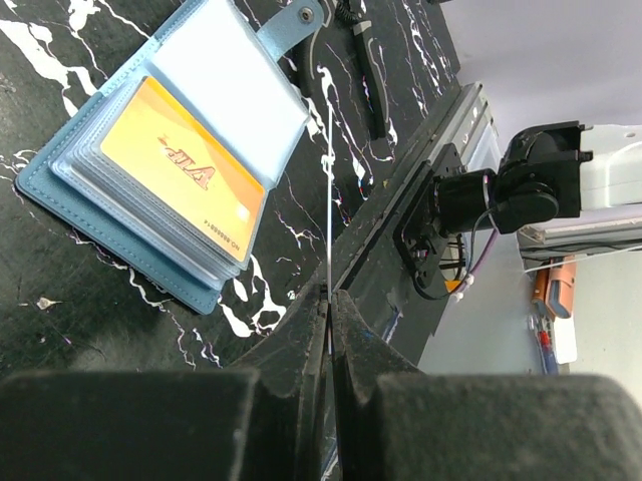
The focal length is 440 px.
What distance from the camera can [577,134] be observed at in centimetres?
37.1

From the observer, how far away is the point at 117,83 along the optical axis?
20.5 cm

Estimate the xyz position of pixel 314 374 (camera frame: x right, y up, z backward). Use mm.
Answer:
(-1, -24, -77)

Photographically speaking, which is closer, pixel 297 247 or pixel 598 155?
pixel 297 247

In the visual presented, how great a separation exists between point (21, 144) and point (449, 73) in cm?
52.4

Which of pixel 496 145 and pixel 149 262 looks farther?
pixel 496 145

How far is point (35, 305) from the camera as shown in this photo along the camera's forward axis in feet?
0.558

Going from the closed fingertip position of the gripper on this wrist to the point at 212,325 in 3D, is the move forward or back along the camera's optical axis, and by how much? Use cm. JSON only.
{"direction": "forward", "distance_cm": 8.3}

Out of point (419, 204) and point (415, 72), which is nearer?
point (419, 204)

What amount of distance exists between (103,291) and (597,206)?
37.6 centimetres

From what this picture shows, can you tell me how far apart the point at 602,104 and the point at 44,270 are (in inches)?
27.09

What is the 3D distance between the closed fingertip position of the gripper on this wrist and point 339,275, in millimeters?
181

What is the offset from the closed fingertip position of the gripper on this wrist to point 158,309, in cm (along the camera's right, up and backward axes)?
(-8.0, -1.4, -6.1)

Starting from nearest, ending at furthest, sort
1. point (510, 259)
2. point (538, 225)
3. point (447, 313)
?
1. point (447, 313)
2. point (510, 259)
3. point (538, 225)

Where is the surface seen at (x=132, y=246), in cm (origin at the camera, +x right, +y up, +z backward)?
(-8.4, -0.3, -19.6)

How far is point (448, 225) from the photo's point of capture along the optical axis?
44.7 centimetres

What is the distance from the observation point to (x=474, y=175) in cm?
42.7

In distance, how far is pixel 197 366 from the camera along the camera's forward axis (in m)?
0.222

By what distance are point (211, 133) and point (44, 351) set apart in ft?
0.419

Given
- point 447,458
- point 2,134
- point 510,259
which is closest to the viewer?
point 447,458

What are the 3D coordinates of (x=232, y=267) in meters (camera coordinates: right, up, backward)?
(-0.045, -0.014, -0.222)

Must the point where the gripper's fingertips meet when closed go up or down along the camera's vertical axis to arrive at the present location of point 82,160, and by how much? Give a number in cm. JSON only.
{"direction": "up", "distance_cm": 5.0}

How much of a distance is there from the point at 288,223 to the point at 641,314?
290.1cm

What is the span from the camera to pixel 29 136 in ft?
0.578

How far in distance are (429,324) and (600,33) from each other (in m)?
0.448

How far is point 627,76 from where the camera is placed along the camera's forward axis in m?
0.560

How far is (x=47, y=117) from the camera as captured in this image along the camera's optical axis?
0.183 meters
